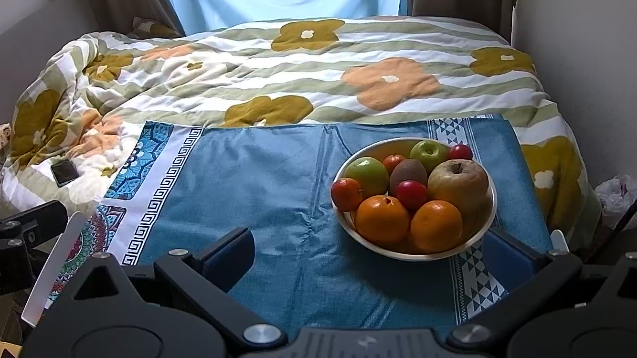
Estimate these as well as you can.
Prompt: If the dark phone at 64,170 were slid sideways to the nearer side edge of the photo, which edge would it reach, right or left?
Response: left

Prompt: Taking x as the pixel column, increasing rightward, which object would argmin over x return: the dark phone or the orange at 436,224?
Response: the dark phone

